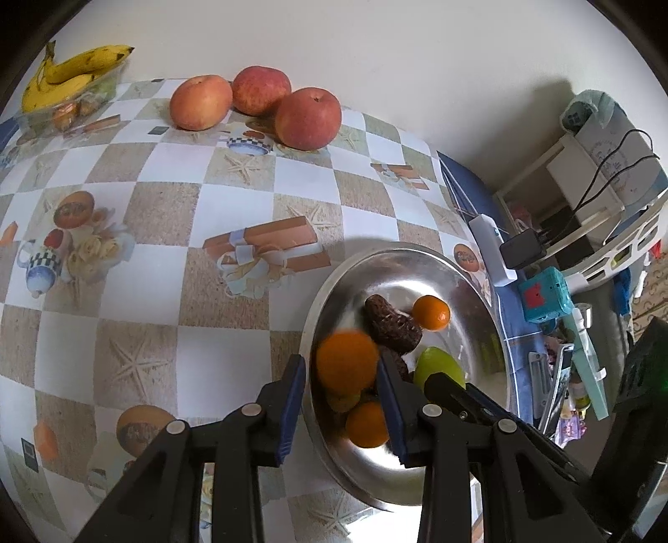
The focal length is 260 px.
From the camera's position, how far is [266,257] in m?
0.195

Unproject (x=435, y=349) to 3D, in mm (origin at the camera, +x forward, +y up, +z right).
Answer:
(173, -40, 70)

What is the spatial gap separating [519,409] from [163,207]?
0.463 m

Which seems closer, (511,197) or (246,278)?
(246,278)

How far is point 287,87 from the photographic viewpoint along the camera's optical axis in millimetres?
241

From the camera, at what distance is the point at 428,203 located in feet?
1.058

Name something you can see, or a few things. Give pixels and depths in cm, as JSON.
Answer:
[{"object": "blurred tangerine", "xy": [347, 361], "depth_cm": 14.5}, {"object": "checkered cloth", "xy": [167, 234], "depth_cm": 16.4}]

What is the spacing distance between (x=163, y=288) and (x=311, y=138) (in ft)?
0.685

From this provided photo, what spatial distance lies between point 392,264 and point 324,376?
4.81 inches

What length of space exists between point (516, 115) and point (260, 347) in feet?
2.025

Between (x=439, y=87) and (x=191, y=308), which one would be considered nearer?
(x=191, y=308)

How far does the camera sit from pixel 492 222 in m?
0.360

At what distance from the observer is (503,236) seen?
439mm

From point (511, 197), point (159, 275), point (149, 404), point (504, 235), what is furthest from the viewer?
point (511, 197)

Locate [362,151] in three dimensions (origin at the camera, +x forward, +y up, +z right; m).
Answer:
(0.319, 0.199, 0.034)

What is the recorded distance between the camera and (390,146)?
0.348m

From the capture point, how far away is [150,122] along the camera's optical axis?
0.622 ft

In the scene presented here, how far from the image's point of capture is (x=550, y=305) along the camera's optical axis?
314 millimetres
